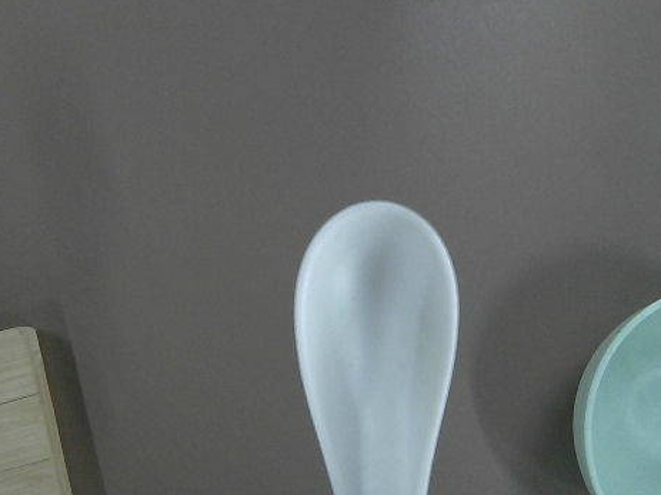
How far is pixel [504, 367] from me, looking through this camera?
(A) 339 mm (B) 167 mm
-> (A) 339 mm
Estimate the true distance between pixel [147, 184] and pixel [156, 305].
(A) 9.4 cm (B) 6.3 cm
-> (B) 6.3 cm
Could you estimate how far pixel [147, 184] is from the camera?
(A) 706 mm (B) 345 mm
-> (B) 345 mm
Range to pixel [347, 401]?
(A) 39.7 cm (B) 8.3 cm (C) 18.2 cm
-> (C) 18.2 cm
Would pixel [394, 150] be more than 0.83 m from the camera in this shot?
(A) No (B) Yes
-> (A) No
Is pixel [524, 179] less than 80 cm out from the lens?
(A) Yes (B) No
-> (A) Yes
